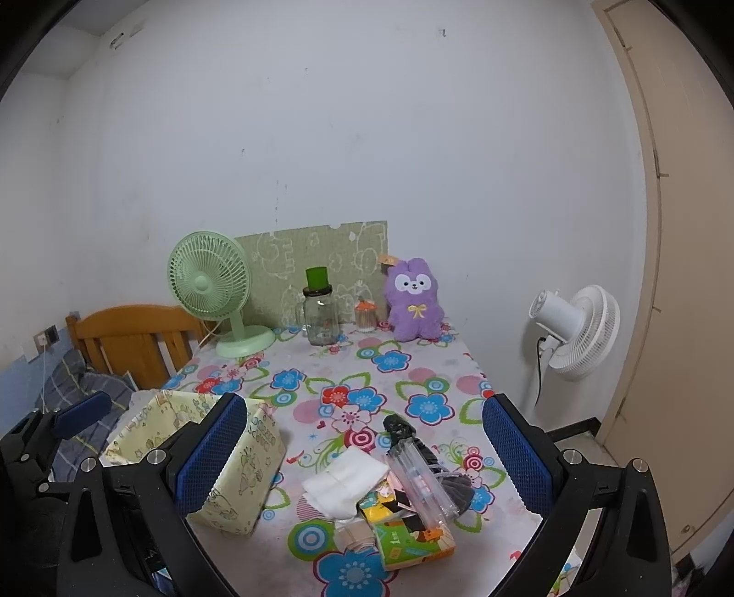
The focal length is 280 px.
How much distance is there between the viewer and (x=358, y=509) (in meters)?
0.258

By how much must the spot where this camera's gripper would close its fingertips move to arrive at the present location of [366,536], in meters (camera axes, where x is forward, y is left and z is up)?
(0.094, -0.001, -0.190)

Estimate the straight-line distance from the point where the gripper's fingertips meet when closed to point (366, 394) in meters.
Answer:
0.377

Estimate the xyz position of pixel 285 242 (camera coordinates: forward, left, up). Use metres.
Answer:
(0.747, 0.221, 0.200)

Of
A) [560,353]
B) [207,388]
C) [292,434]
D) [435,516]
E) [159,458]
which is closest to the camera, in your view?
[159,458]

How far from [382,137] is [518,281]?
57.5 centimetres

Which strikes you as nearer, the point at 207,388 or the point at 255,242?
the point at 207,388

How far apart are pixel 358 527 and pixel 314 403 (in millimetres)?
261

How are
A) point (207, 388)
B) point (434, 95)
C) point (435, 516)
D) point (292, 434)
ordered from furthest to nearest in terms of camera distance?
point (434, 95) → point (207, 388) → point (292, 434) → point (435, 516)

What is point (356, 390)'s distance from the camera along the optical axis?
0.504m

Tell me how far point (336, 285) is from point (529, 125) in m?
0.773

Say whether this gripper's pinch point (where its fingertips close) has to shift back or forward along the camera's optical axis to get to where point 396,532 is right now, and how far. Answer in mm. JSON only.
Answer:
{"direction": "forward", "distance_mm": 88}

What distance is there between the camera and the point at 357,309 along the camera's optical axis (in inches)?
27.79

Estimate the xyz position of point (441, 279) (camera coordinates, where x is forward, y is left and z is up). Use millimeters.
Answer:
(778, -218, 98)

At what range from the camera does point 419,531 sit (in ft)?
0.706

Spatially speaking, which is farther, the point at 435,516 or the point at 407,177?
the point at 407,177

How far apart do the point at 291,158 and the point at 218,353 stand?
1.832 feet

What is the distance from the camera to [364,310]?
2.313 ft

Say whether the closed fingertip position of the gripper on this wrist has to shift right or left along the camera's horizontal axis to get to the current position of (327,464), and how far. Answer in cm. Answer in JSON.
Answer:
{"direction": "left", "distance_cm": 5.1}

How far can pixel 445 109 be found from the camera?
604 millimetres

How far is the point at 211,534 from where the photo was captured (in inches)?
8.63

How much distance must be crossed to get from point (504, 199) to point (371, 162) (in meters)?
0.389

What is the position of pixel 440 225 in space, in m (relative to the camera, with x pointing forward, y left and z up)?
(0.726, -0.207, 0.244)

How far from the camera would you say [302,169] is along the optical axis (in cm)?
67.4

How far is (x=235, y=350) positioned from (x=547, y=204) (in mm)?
988

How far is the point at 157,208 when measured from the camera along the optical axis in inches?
27.07

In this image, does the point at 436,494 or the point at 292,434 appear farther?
the point at 292,434
